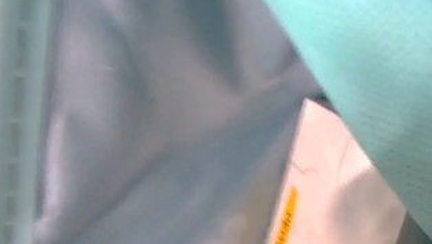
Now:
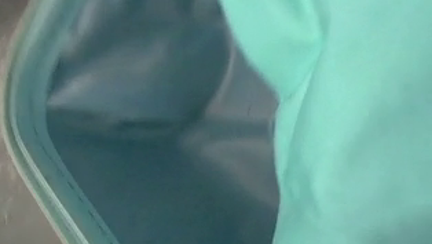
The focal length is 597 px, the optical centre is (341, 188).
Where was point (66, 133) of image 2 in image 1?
out of view
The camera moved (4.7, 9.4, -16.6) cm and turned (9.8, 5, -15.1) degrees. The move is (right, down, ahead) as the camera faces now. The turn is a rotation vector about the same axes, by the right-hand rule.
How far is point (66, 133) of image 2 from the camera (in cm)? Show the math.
Match in image 1: out of view, so can't triangulate
Estimated depth ≈ 33.0 cm
